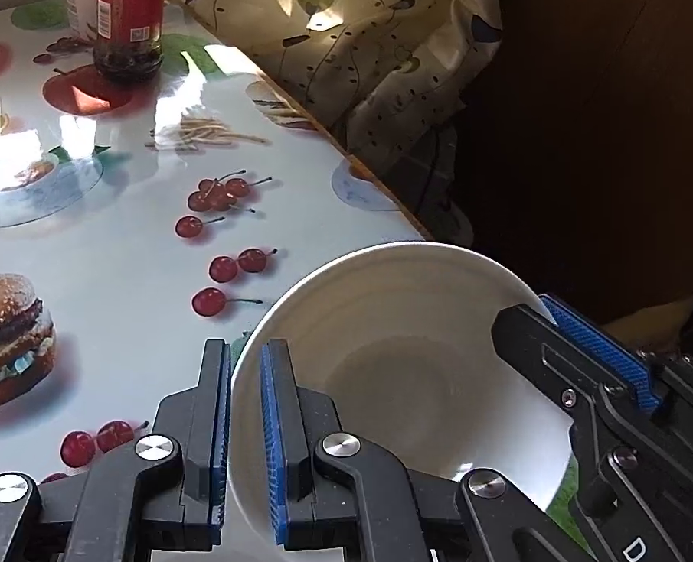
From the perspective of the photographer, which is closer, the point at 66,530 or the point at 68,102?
the point at 66,530

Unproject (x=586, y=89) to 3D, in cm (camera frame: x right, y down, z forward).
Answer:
(48.1, -34.2, 76.9)

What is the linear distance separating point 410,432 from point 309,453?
93mm

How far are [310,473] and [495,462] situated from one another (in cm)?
10.1

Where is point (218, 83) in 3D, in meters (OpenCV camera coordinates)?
(-0.112, -0.180, 0.390)

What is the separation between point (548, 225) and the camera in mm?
930

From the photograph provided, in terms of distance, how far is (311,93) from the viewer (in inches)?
21.46

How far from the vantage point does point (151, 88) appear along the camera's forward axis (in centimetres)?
36.1

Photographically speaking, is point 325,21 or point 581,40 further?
point 581,40

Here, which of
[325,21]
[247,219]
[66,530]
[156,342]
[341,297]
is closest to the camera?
[66,530]

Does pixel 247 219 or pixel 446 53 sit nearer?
pixel 247 219

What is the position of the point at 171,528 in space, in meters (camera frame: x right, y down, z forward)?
(-0.026, 0.042, 0.066)

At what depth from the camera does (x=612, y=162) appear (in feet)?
2.597

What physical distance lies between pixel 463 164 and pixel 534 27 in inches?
13.40

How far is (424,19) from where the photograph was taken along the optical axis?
554 millimetres

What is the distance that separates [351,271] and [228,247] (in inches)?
6.69

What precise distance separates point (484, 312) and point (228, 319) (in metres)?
0.160

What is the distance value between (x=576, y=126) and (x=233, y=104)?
722 mm

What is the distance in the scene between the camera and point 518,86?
854 mm

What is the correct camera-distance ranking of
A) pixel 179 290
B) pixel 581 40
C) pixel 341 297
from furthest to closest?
1. pixel 581 40
2. pixel 179 290
3. pixel 341 297

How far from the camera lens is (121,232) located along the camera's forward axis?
0.894ft

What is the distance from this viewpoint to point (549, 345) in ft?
0.442

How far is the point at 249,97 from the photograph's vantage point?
39.0 centimetres
